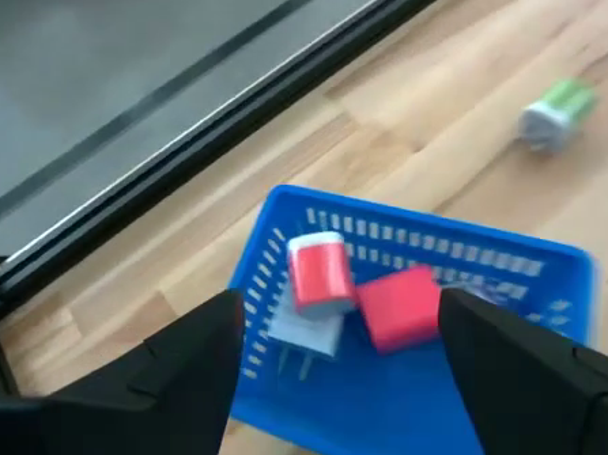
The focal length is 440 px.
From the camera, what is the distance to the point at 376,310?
22.1 cm

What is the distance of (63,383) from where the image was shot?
263 mm

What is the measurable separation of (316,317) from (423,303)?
54mm

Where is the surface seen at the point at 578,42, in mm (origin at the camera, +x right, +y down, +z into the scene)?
(198, -133, 314)

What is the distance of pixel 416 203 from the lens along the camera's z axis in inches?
10.79

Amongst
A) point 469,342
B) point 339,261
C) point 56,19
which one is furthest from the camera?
point 56,19

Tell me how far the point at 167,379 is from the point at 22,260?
0.939 feet

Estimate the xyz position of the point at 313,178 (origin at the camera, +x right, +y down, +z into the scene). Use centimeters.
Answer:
(0.6, -3.3, 29.6)

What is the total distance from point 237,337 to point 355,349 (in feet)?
0.518

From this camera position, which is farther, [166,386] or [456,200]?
[456,200]

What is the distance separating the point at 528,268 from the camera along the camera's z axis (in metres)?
0.208

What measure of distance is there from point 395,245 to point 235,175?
0.133 metres

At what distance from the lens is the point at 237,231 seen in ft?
0.946

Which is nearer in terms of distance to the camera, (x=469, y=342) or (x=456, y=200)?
(x=469, y=342)

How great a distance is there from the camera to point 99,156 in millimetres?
1498

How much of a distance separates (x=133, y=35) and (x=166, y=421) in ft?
6.548

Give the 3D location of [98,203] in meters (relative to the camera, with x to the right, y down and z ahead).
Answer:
(-0.140, -0.017, 0.299)

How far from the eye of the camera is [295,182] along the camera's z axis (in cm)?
29.7

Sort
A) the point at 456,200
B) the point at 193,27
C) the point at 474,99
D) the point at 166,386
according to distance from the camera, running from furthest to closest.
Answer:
the point at 193,27, the point at 474,99, the point at 456,200, the point at 166,386

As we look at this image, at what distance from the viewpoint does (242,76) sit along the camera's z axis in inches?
60.65

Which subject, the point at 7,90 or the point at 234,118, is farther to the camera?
the point at 7,90

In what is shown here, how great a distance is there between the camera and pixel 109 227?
30.0cm

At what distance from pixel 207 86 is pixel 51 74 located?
28.15 inches
